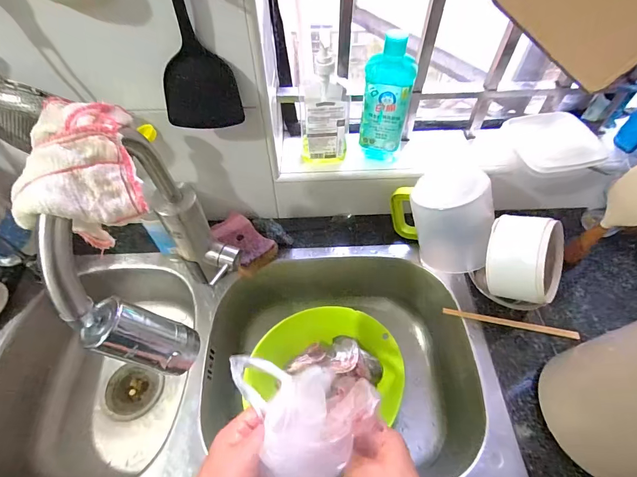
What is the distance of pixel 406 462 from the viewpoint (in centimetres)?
33.6

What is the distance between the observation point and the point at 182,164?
56.9cm

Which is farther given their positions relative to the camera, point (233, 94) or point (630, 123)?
point (630, 123)

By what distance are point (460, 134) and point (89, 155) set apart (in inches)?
24.27

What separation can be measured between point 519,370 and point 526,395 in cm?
3.4

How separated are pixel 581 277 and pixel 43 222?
712mm

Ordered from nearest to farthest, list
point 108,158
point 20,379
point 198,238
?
point 108,158
point 198,238
point 20,379

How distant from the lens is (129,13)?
385 millimetres

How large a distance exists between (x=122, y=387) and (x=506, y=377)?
0.67 meters

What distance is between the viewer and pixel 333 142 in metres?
0.59

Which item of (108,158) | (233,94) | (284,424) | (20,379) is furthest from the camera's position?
(20,379)

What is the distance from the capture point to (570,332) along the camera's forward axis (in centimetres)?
53.5

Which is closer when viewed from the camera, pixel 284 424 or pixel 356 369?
pixel 284 424

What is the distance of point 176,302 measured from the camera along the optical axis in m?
0.71

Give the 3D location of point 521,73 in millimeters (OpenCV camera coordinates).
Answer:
(395, -323, 676)

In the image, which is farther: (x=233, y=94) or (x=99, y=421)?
(x=99, y=421)

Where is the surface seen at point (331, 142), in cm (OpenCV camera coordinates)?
(2.1, -16.3, 58.7)

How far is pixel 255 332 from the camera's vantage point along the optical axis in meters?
0.70

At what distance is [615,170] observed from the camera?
583mm

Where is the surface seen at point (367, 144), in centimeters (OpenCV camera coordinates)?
(8.5, -16.2, 59.6)

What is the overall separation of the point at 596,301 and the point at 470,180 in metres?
0.29

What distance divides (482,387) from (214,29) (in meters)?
0.59

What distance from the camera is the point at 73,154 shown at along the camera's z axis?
0.811 ft
